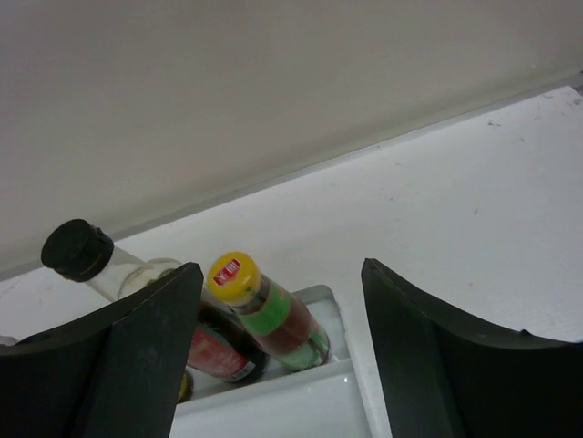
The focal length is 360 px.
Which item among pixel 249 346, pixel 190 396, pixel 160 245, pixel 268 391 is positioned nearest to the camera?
pixel 249 346

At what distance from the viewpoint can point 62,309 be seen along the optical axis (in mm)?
510

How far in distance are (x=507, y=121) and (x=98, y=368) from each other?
0.53 metres

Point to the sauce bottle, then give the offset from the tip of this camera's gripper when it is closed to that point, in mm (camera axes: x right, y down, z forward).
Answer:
(269, 315), offset (-12, 45, 98)

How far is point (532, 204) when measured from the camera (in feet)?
1.27

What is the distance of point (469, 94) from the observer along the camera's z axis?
0.48 metres

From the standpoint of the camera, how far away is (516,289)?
0.35m

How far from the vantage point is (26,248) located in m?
0.57

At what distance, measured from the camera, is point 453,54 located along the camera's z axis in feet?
1.40

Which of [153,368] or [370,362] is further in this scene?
[370,362]

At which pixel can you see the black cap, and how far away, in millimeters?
(77, 250), 187 millimeters

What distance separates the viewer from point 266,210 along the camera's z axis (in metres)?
0.50

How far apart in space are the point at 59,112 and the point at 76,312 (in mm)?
274

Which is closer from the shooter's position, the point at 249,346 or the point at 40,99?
the point at 249,346

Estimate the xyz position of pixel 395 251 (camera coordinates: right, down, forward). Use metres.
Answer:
(0.117, 0.033, 0.407)

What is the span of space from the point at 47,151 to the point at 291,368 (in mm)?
385

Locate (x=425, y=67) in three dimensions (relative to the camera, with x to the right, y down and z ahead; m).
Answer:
(0.162, -0.190, 0.435)

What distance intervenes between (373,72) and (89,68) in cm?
31.2

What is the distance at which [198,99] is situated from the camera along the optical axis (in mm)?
415
